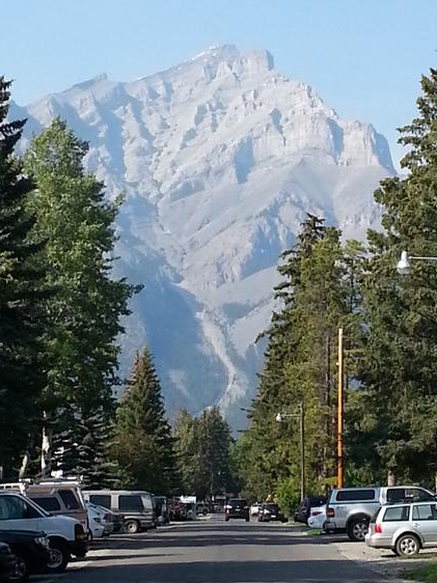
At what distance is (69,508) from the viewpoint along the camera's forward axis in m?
35.8

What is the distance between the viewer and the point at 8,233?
135ft

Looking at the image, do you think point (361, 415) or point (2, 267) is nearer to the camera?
point (2, 267)

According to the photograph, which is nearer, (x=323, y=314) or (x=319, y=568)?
(x=319, y=568)

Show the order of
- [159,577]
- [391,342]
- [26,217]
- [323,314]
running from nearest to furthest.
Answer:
1. [159,577]
2. [26,217]
3. [391,342]
4. [323,314]

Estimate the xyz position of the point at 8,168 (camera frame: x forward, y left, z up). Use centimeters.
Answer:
(4054, 666, 391)

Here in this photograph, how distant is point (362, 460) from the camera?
211 ft

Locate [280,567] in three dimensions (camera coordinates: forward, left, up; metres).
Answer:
(30.80, -1.49, -6.61)

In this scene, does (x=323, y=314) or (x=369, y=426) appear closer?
(x=369, y=426)

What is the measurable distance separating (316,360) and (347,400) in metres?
7.03

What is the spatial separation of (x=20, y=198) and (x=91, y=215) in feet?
41.8

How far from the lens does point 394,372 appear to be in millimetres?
52308

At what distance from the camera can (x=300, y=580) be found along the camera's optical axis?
86.4 ft

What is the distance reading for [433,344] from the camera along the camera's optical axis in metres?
50.6

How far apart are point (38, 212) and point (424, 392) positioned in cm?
1765

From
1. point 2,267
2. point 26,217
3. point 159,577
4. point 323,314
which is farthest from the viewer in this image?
point 323,314

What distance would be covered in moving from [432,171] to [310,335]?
1060 inches

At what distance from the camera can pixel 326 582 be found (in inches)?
1021

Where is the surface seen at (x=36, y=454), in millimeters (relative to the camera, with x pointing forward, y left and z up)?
(61224, 8675, -7806)

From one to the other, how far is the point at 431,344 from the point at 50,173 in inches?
692

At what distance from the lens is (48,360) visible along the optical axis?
4512cm

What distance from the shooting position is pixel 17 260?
3886 centimetres

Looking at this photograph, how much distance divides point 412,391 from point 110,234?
1465 centimetres
